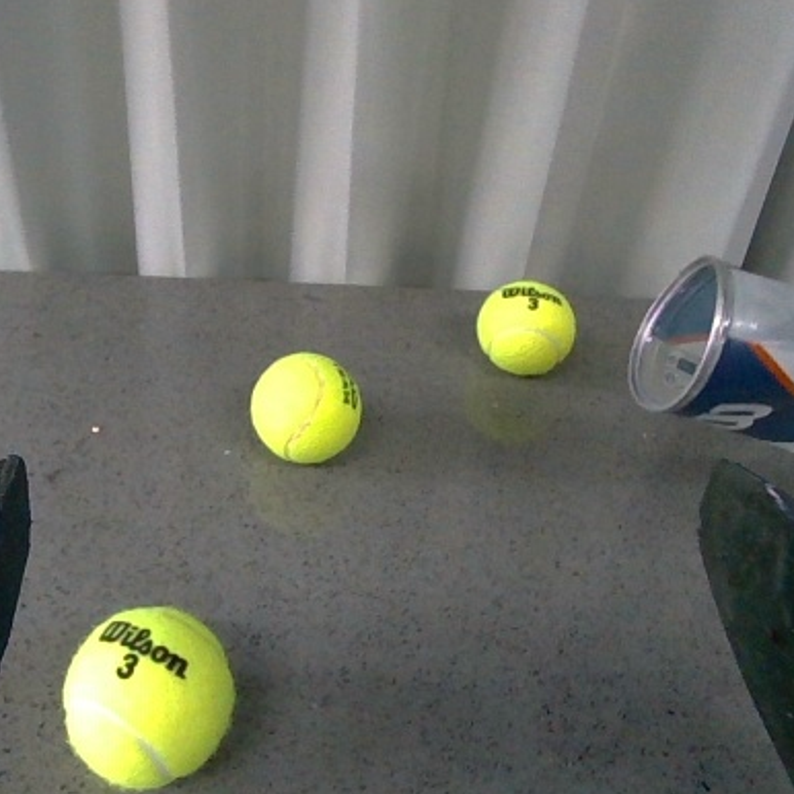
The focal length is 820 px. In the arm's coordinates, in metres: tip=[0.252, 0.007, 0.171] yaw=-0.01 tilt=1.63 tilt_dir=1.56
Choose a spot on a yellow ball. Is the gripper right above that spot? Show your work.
Yellow ball: pixel (149, 679)
Going straight down, the gripper lands: below the picture
Gap right in the picture ≈ -0.054 m
Gap up in the picture ≈ 0.136 m
Picture right, in the arm's axes = (cos(yaw), sin(yaw)) = (cos(-0.01), sin(-0.01)) = (1.000, -0.010)
Picture up, in the arm's axes = (-sin(yaw), cos(yaw)) = (0.010, 1.000)
Move = gap right * picture right + gap up * picture up = -0.054 * (1.000, -0.010) + 0.136 * (0.010, 1.000) = (-0.053, 0.137) m
Goal = tip + move = (0.252, 0.007) + (-0.053, 0.137) = (0.199, 0.144) m
Distance to move = sqrt((-0.053)^2 + 0.137^2) = 0.147 m
Lined up (within 0.02 m)? 0.147 >= 0.02, so no
